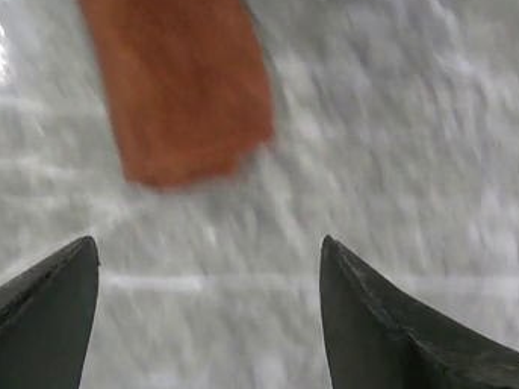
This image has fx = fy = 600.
the towel at pixel [162, 47] along-axis distance ahead of gripper	9.7 cm
the towel at pixel [162, 47] side relative to gripper (left/right)	left
